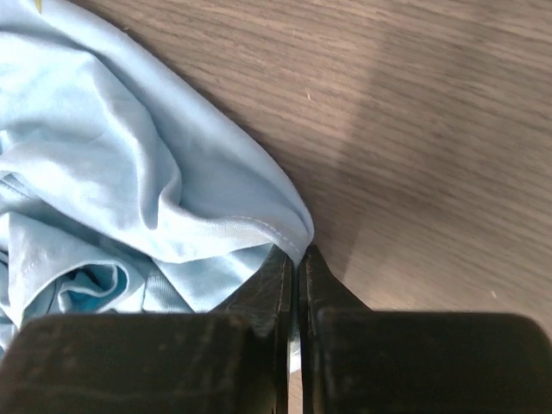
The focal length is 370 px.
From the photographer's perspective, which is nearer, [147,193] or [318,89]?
[318,89]

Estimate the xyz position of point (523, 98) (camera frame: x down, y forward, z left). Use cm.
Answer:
(-3.0, 9.7, -6.9)

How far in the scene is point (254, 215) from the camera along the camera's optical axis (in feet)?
0.46

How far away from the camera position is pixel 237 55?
142 millimetres

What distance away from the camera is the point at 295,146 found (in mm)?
144

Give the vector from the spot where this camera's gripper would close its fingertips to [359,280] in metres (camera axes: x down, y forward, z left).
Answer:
(0.014, 0.005, -0.026)

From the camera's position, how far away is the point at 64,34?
169 millimetres

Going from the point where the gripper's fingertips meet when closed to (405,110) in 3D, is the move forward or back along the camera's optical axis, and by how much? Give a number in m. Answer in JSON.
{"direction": "back", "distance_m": 0.033}

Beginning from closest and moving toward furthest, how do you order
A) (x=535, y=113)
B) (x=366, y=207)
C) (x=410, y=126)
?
(x=535, y=113) → (x=410, y=126) → (x=366, y=207)

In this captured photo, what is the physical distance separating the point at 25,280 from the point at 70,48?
10.7 cm

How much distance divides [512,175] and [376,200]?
45 mm

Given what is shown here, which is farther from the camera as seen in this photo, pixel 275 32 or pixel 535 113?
pixel 275 32

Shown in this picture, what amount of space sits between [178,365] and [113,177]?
15.3 centimetres

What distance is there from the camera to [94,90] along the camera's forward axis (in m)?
0.17

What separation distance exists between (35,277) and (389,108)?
0.17m

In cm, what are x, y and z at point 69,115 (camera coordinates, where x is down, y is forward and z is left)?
(-4.3, 18.1, 9.6)

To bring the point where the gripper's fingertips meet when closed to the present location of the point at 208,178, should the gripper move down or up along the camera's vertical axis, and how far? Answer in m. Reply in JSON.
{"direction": "up", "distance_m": 0.029}

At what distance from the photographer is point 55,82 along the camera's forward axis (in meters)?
0.18

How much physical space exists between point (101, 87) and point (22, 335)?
152 millimetres

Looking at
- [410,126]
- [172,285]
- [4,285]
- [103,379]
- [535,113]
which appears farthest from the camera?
[4,285]

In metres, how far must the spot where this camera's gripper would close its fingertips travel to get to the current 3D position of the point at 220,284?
0.04

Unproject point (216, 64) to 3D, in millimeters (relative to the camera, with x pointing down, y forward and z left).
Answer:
(-56, 148, 23)

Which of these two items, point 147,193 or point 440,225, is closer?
point 440,225

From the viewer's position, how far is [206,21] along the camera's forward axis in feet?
0.47

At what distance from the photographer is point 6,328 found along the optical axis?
0.23 metres

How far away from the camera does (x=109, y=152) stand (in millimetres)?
173

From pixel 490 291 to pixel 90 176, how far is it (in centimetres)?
16.8
